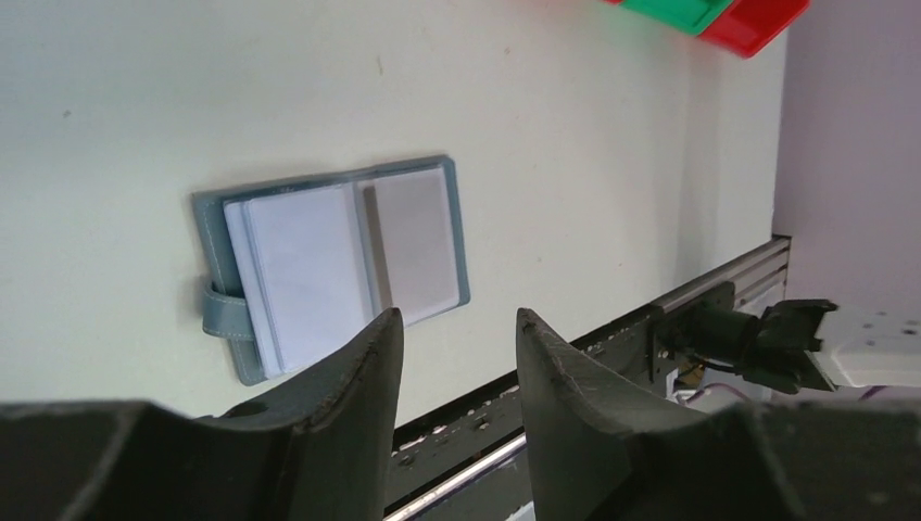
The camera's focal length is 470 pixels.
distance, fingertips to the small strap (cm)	14.2
